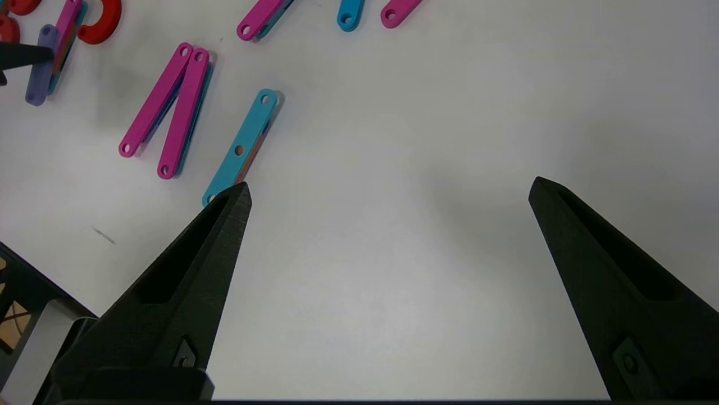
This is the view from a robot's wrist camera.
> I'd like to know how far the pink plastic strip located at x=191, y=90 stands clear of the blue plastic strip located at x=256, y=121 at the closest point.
4.5 cm
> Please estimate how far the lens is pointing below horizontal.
71°
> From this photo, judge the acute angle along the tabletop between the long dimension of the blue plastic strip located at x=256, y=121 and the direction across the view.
60°
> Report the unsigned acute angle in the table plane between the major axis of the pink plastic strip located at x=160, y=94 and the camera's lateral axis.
51°
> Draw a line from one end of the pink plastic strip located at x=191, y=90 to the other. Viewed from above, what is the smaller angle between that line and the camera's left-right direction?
72°
